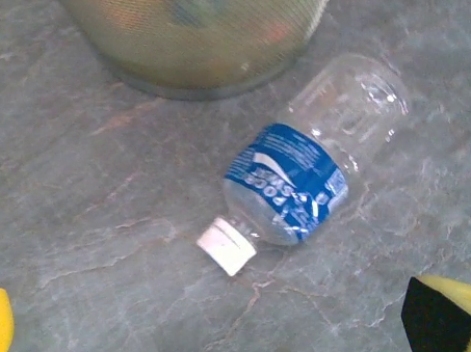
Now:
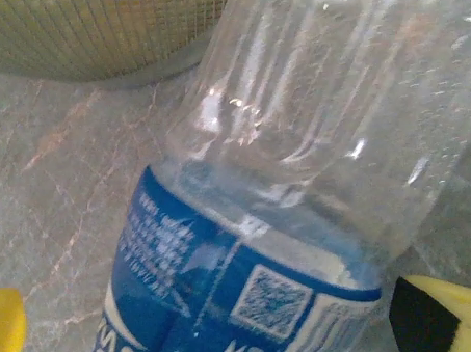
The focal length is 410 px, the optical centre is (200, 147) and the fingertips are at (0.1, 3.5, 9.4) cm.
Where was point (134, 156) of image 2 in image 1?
[184, 135]
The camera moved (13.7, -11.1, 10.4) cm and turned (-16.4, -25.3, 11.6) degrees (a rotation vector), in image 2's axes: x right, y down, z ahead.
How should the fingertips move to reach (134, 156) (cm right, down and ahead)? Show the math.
Match in image 1: (184, 135)
Lens distortion: small
With the camera's turn undone = (184, 135) rotated by (16.4, 25.3, -11.6) degrees = (363, -11)
Shift in x = 363 - 134 = 229 px
Pixels from centre = 363 - 200 = 163 px
Depth = (focal length * move right - pixels from centre * move ahead) / shift = (410 * 13.7 - 163 * 10.4) / 229 = (5617 - 1695.2) / 229 = 3921.8 / 229 = 17.1 cm
Right of the camera = (x - centre x) * depth / focal length = (134 - 200) * 17.1 / 410 = -2.8 cm
Down from the camera = (y - centre y) * depth / focal length = (156 - 147) * 17.1 / 410 = 0.4 cm
From the fingertips = (right, down, depth) - fingertips = (-2.8, 0.4, 17.1) - (0.1, 3.5, 9.4) = (-2.9, -3.1, 7.7) cm
Between the fingers? no
